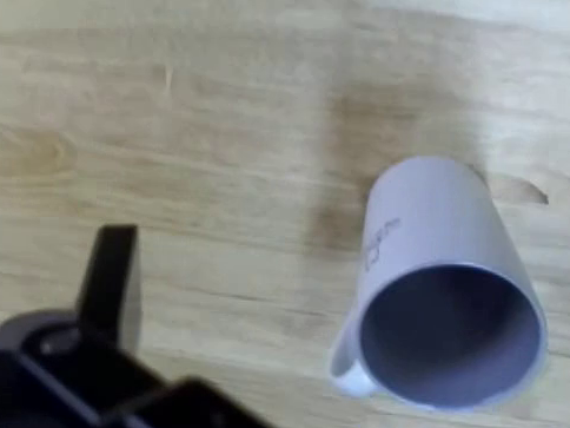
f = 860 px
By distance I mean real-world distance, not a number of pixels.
Straight-line distance, the point at (337, 63) to the point at (319, 309): 6.5 in.
The point at (490, 359) lies at roughly 17.1 in from the camera.
The distance between the camera and the point at (337, 63) comes out to 18.7 in.
From where the picture was taken, the point at (408, 191) is about 17.9 in away.
Of the point at (319, 309) and the point at (333, 38), the one in front from the camera's view is the point at (333, 38).
